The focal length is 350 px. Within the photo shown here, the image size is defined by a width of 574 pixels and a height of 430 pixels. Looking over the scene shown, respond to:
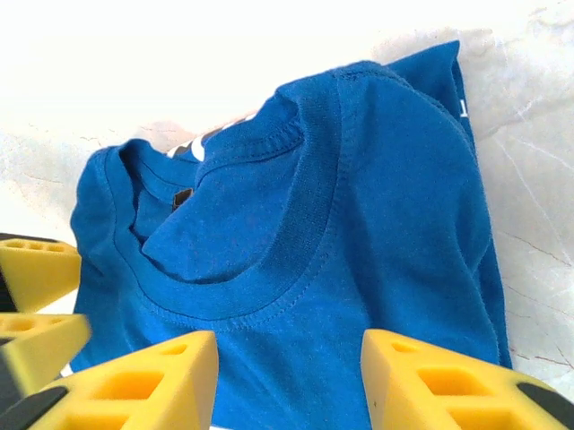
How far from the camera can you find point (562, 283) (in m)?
0.125

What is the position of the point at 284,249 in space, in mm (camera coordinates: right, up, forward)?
(1, -12, 124)

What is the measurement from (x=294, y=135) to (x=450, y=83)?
6.4 centimetres

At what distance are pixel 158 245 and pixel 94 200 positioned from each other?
0.088 metres

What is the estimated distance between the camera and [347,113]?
0.116m

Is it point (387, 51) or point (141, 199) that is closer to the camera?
point (387, 51)

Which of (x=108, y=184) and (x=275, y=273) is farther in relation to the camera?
(x=108, y=184)

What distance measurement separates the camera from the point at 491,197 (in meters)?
0.137

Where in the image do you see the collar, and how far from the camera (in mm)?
(269, 269), 127 mm

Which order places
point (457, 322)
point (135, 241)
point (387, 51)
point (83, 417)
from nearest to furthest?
point (83, 417) < point (457, 322) < point (387, 51) < point (135, 241)

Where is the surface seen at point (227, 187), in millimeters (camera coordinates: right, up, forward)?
(-22, 12, 143)

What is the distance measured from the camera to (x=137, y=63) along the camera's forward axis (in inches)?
10.29

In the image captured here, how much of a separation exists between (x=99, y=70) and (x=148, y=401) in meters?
0.307

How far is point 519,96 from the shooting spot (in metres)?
0.131

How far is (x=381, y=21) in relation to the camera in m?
0.160

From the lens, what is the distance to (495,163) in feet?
0.446

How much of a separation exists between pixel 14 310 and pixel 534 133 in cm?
31.0

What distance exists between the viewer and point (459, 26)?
14.2 centimetres
